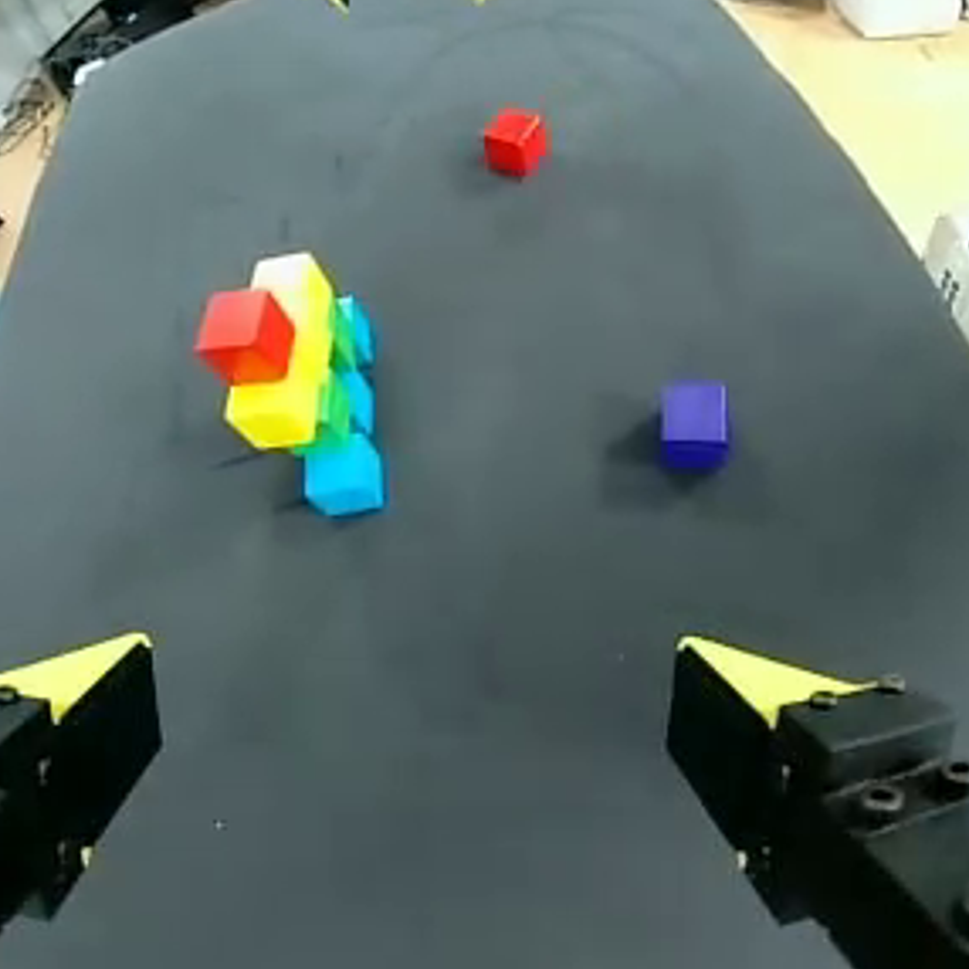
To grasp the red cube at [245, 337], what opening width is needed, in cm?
approximately 4.1 centimetres

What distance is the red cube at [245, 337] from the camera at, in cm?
approximately 29.1 centimetres

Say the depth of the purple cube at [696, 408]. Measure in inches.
approximately 12.1 inches

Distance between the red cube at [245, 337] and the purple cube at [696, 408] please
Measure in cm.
approximately 20.2 centimetres

